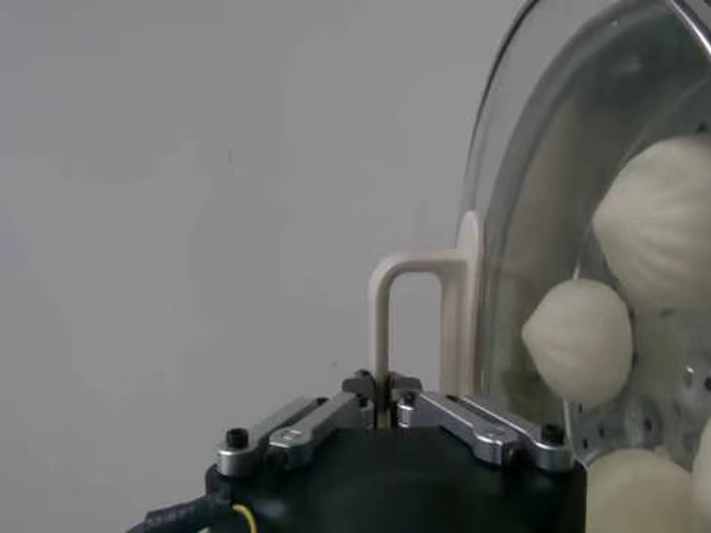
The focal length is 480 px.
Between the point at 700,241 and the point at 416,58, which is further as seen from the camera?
the point at 416,58

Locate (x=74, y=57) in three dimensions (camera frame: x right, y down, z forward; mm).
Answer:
(-310, -230, 521)

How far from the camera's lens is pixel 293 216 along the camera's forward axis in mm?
537

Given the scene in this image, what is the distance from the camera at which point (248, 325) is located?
0.545 m

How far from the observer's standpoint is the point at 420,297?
21.52 inches

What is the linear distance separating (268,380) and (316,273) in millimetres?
137

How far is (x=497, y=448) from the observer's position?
15.1 cm

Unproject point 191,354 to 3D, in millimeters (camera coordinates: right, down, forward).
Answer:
(-189, 101, 546)

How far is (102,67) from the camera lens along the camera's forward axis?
522 millimetres

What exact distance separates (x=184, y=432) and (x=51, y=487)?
171mm

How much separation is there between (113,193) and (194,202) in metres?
0.092

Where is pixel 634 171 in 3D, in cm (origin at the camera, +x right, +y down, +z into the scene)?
(14.0, -4.7, 23.7)

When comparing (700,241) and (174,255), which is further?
(174,255)

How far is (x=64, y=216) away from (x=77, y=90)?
5.51 inches

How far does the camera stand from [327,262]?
54.1 centimetres

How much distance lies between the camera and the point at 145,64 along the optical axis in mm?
522

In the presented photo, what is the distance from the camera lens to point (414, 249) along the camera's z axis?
0.542 m

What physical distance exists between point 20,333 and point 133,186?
0.704ft

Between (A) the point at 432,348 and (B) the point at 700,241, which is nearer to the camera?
(B) the point at 700,241

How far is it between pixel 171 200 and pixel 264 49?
19.5 cm

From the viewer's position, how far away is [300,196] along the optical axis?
535 mm
